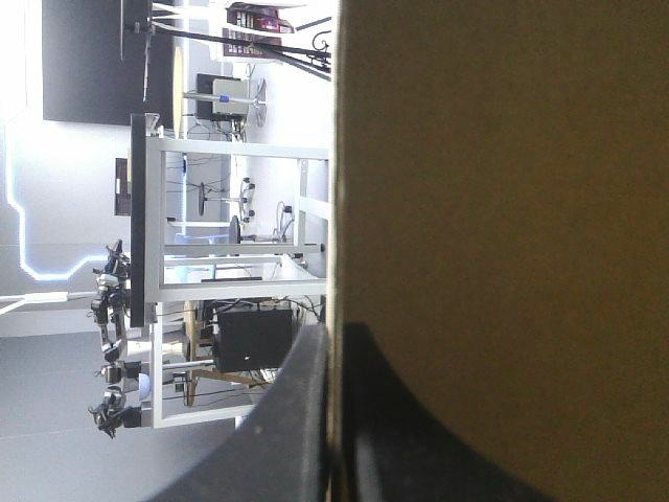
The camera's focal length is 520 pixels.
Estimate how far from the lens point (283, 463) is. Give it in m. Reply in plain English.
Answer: The depth is 0.07 meters.
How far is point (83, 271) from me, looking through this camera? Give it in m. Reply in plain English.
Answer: Point (83, 271) sits about 4.54 meters away.
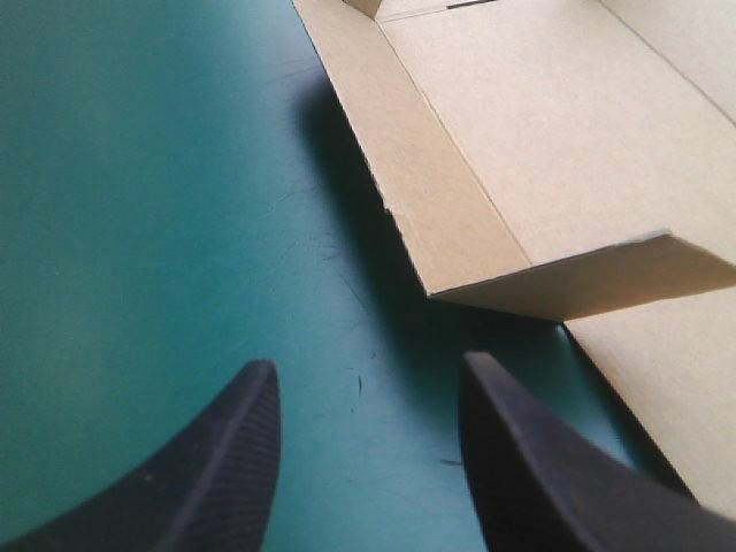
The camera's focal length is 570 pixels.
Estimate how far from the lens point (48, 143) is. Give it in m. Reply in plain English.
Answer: The depth is 0.36 meters.
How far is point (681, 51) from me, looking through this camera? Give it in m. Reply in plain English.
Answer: Point (681, 51) sits about 0.41 meters away.
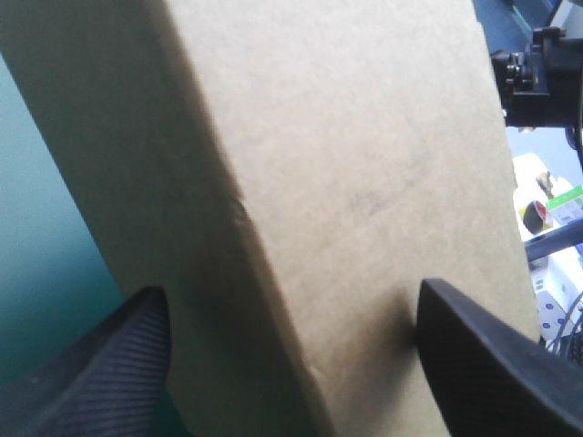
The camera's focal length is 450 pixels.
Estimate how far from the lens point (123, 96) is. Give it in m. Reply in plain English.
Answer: The depth is 0.11 meters.
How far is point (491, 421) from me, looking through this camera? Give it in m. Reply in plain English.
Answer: Point (491, 421) sits about 0.08 meters away.
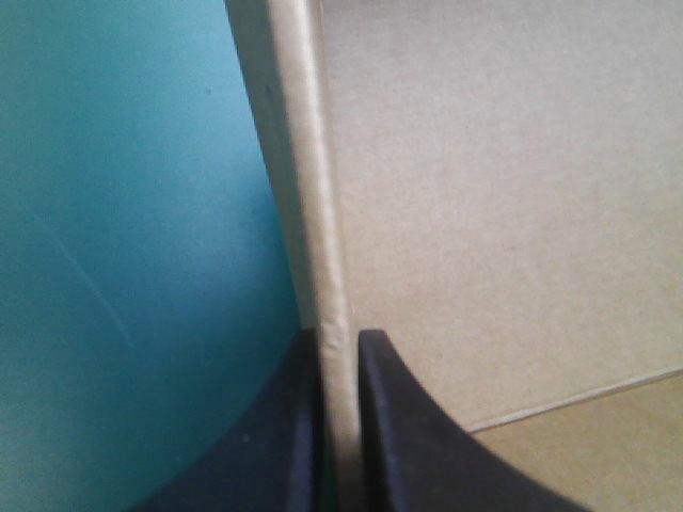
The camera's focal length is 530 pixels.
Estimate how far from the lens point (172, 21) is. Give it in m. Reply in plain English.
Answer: The depth is 0.30 meters.
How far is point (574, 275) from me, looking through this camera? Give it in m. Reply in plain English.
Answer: Point (574, 275) sits about 0.18 meters away.
